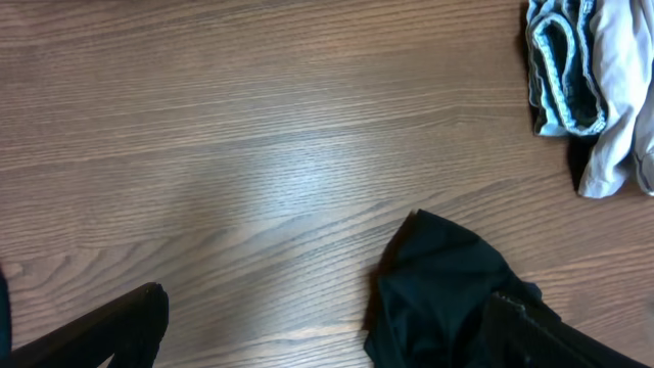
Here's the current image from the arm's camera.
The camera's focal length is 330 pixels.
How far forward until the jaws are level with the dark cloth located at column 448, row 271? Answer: Approx. 180mm.
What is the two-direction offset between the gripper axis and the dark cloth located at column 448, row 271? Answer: Right by 116mm and down by 144mm.
